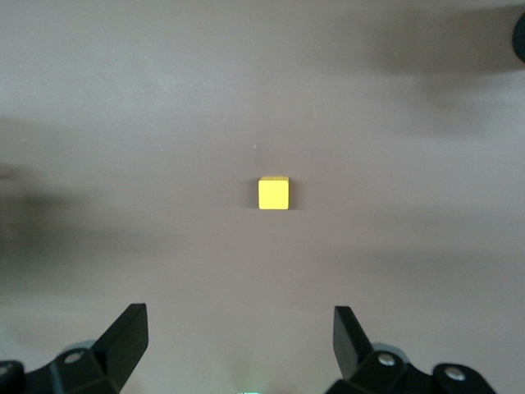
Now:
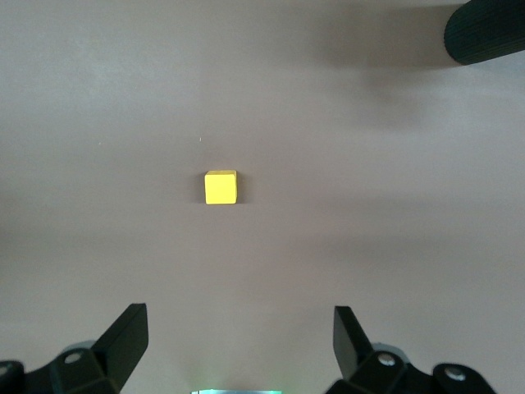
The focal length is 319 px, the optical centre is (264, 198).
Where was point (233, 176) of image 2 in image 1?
[286, 182]
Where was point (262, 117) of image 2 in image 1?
[316, 125]
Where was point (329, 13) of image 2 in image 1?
[386, 20]
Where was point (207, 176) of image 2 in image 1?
[260, 182]
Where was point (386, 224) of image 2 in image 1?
[443, 235]
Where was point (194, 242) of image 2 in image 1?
[245, 246]
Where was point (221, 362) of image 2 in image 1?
[267, 366]
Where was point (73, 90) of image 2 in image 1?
[140, 101]
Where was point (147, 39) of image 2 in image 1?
[208, 52]
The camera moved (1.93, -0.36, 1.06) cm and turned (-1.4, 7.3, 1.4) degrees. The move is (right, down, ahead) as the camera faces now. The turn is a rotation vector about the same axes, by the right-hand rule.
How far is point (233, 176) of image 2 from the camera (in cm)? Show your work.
Match in image 1: (286, 182)
Lens distortion: small
With the camera's turn undone = (286, 182) rotated by (1.4, -7.3, -1.4) degrees = (245, 174)
Disparity in x = 245 - 233 = 12 px
Pixels from centre = 245 - 264 = -19 px
Depth = (focal length * move right - pixels from centre * move ahead) / disparity = (319 * 1.93 - (-19) * 1.06) / 12 = (615.67 - (-20.14)) / 12 = 635.81 / 12 = 53.0 cm
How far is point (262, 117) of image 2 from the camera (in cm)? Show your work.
Match in image 1: (316, 125)
Lens distortion: small
With the camera's turn undone = (316, 125) rotated by (1.4, -7.3, -1.4) degrees = (273, 117)
Disparity in x = 273 - 262 = 11 px
Pixels from centre = 273 - 264 = 9 px
Depth = (focal length * move right - pixels from centre * move ahead) / disparity = (319 * 1.93 - 9 * 1.06) / 11 = (615.67 - 9.54) / 11 = 606.13 / 11 = 55.1 cm
